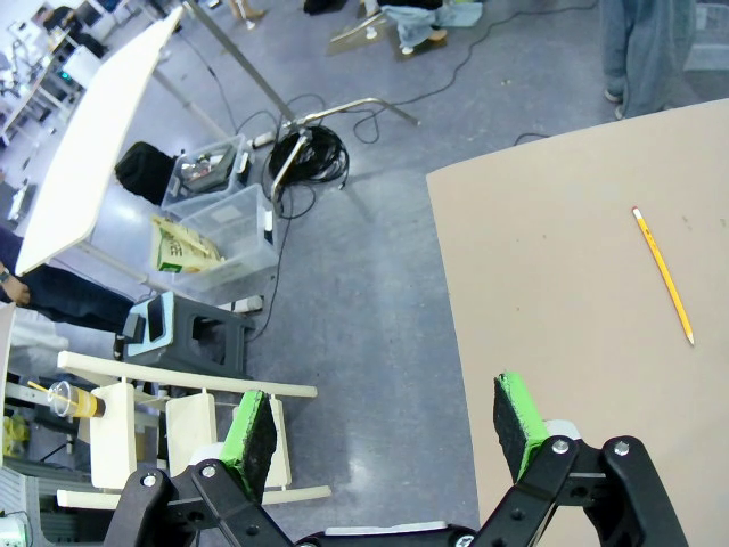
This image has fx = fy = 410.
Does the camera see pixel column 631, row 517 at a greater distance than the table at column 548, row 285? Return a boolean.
False
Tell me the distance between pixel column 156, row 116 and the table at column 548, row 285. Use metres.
3.556
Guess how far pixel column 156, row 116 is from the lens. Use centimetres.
304.5
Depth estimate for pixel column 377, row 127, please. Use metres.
1.881
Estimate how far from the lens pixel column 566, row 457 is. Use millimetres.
84
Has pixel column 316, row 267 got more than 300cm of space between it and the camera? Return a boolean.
False
